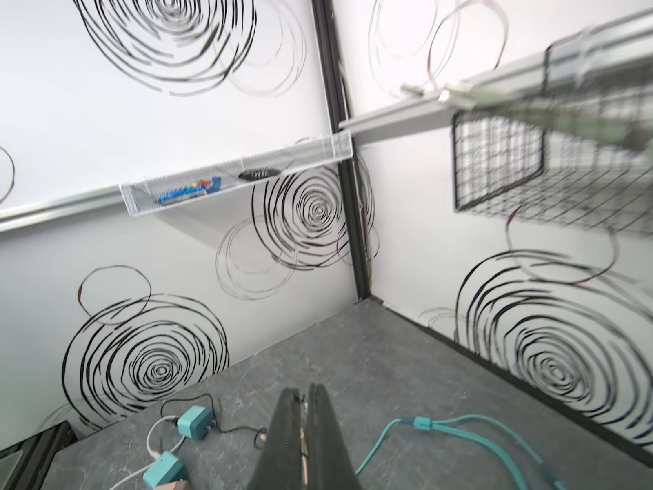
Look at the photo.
**Work out how far the surface at (586, 57) is from the surface at (523, 72).**
5.4cm

**What's the camera depth reading for the surface at (127, 94)?**
46.4cm

**The surface at (586, 57) — depth?**
28.7cm

**Find the distance between the surface at (356, 86) and the camera.**
62.5cm

**Estimate how far the surface at (356, 86) lies from the surface at (279, 428) in the physical scene.**
67.7cm

**From where the camera stands, is the surface at (391, 65) or the surface at (335, 150) closer?**
The surface at (391, 65)

**Check which of the surface at (523, 72) and the surface at (279, 428) is farther from the camera.**
The surface at (523, 72)

